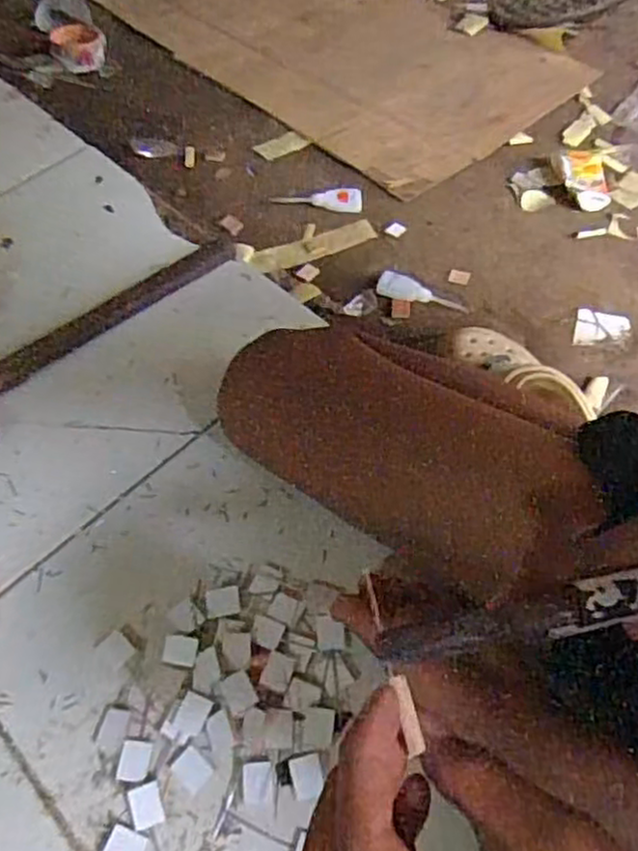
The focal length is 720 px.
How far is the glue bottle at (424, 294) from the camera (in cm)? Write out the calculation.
Edge pixels: (377, 280), (463, 309)
Real size ≈ 10.7 cm
Size in pixels = √((463 - 377)² + (309 - 280)²) = 91 px
Distance = focal length · real size / size in pixels = 720 · 10.7 / 91 = 84.7 cm
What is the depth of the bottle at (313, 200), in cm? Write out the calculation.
Edge pixels: (270, 198), (363, 206)
Real size ≈ 12.2 cm
Size in pixels = √((363 - 270)² + (206 - 198)²) = 93 px
Distance = focal length · real size / size in pixels = 720 · 12.2 / 93 = 94.5 cm
